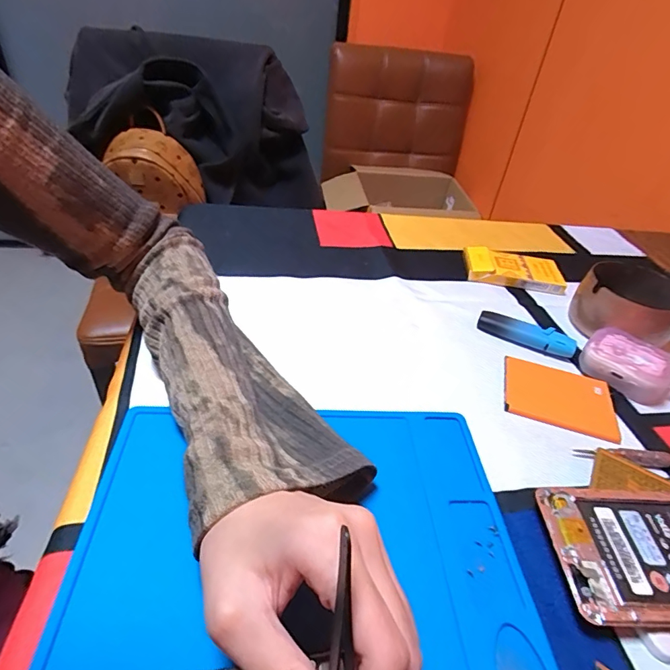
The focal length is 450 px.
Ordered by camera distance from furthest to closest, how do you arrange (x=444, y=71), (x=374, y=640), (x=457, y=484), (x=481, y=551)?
(x=444, y=71) → (x=457, y=484) → (x=481, y=551) → (x=374, y=640)

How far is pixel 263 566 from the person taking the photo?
16.8 cm

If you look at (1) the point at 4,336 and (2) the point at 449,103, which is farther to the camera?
(1) the point at 4,336

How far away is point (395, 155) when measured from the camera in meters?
1.334

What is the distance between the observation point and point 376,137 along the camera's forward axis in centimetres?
129.6

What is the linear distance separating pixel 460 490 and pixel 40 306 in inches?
69.34

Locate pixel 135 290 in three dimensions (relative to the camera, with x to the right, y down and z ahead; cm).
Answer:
(-14.7, -3.2, 32.9)

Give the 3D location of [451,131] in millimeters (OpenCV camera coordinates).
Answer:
(344, -600, 1317)

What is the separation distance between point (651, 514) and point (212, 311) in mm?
296

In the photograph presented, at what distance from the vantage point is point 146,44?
0.926 meters

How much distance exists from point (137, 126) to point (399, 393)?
2.488ft

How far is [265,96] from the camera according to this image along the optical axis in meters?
0.982

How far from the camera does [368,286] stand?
44.9 centimetres

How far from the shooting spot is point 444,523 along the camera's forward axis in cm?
25.7

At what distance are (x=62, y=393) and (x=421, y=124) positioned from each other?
139.7 cm

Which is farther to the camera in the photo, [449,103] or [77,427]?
[77,427]

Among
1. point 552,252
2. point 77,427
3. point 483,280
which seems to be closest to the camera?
point 483,280

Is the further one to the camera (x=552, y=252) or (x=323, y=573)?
(x=552, y=252)

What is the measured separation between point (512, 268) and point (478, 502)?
292 millimetres

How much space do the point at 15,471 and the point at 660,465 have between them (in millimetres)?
1503

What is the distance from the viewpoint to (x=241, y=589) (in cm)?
16.3

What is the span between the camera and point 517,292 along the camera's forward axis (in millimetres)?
470

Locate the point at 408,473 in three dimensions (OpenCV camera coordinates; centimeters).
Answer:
(4.6, 8.7, 28.0)
